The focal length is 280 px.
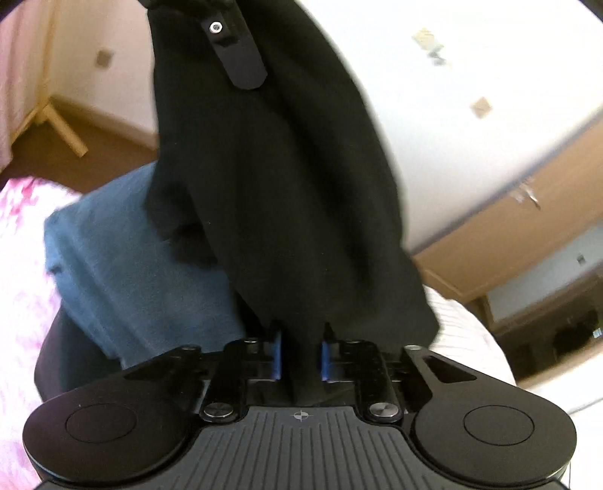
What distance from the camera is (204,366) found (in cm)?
8.1

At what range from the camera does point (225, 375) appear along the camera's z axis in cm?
7.3

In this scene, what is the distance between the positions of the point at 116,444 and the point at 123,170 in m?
1.174

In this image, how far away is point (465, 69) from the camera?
2.369ft

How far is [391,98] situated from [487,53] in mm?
461

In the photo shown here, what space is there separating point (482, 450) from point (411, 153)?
120.8 centimetres

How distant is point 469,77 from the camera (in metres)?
0.743

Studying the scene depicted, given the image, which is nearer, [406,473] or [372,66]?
[406,473]

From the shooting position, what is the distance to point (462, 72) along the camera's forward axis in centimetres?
73.3

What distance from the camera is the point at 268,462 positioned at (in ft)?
0.137

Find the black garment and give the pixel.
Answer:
[271,181]

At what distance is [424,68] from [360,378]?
108.3cm

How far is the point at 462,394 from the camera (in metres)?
0.056

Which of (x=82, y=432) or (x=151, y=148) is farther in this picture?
(x=151, y=148)

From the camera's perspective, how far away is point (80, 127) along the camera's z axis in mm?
883

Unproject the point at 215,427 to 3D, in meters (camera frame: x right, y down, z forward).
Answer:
(-0.017, 0.036, 0.051)

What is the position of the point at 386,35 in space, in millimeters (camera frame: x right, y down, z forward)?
(303, -745, 684)

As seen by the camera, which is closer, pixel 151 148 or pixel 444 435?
pixel 444 435
